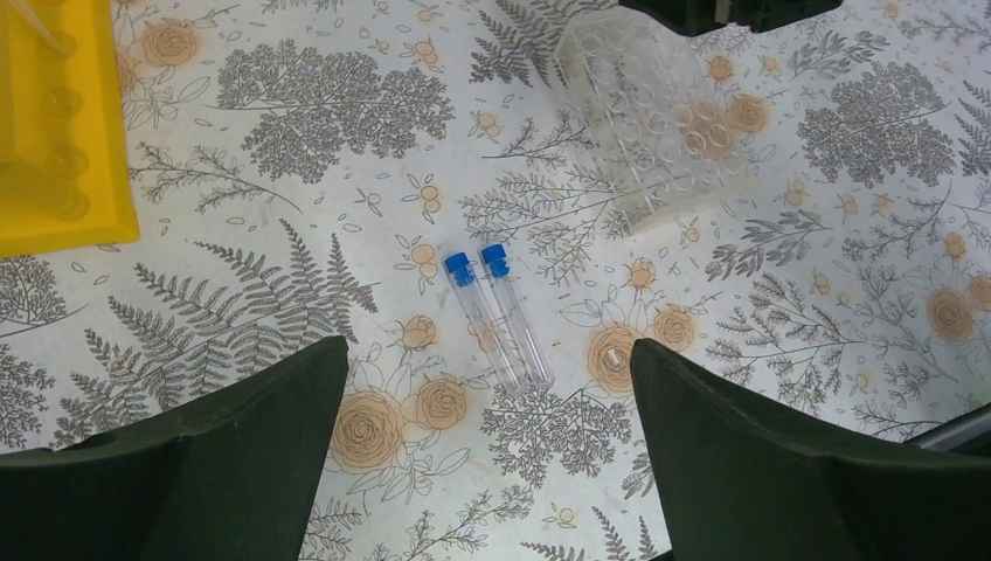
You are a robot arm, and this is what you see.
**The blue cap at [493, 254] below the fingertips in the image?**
No.

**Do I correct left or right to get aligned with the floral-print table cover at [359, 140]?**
For the floral-print table cover, it's left.

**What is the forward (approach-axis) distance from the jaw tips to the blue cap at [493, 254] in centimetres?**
I'd say 11.2 centimetres.

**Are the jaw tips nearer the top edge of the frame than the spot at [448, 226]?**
No.

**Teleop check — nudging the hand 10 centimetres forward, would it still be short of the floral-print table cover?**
Yes

